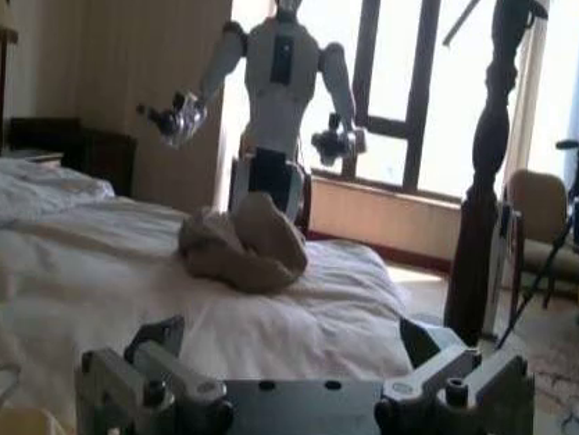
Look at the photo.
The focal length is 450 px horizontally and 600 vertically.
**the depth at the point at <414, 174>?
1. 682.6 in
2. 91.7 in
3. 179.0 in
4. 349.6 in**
3

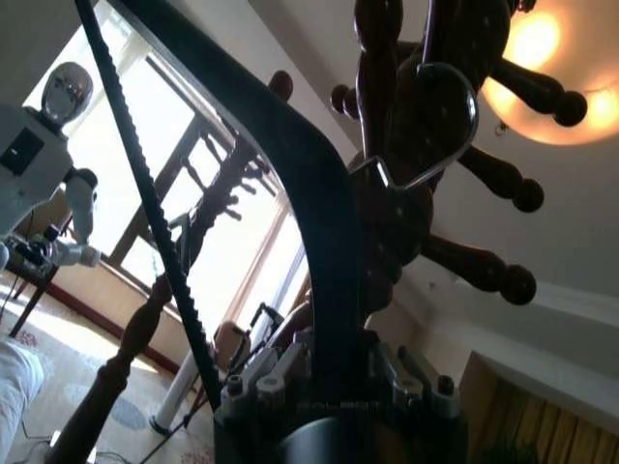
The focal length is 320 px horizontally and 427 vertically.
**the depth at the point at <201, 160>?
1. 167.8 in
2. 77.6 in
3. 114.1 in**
1

